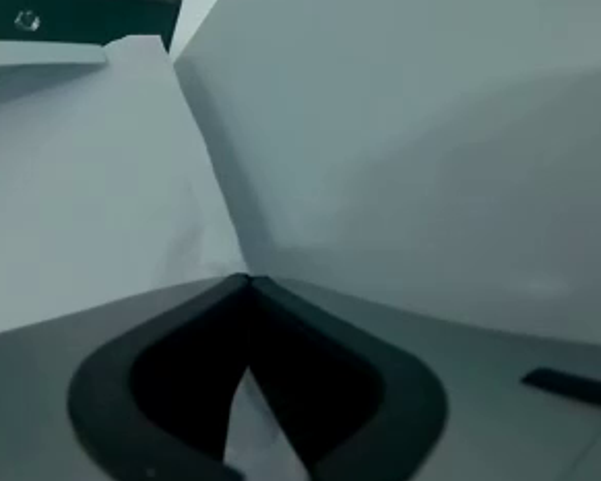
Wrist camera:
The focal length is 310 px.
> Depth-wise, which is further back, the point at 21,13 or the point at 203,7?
Probably the point at 203,7.
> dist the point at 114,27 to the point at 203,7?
roughly 7.4 inches
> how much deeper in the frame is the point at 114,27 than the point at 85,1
Around 1.1 inches deeper.
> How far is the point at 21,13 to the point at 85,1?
I'd say 2.1 inches.
